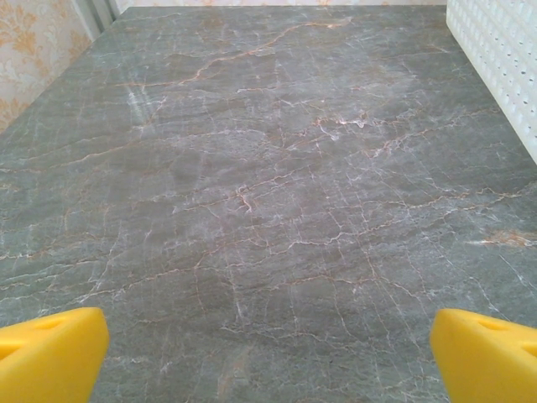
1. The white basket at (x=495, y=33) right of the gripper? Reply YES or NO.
YES
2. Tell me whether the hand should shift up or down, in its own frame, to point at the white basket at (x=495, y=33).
up
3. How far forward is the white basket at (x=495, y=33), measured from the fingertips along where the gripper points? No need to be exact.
20cm
